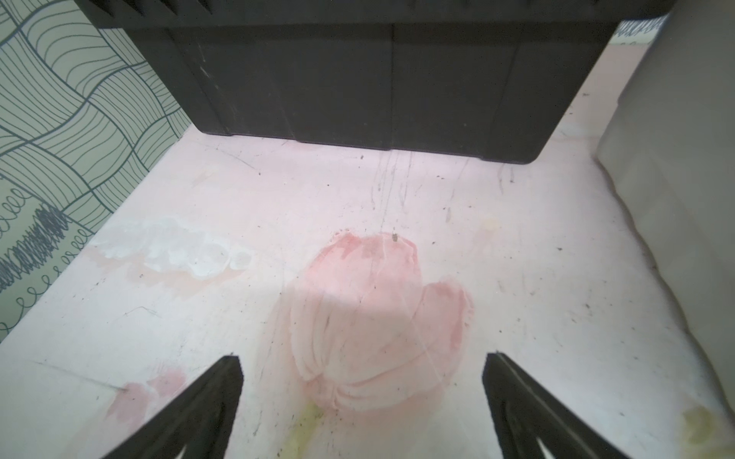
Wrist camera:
<question>the 3d offset from hand to the toolbox at (357,79) in hand frame
A rough figure will do. Use a full sentence.</question>
<answer>The fingertips will meet the toolbox at (357,79) after a gripper-frame move of 0 inches left, 4 inches up and 6 inches forward.</answer>
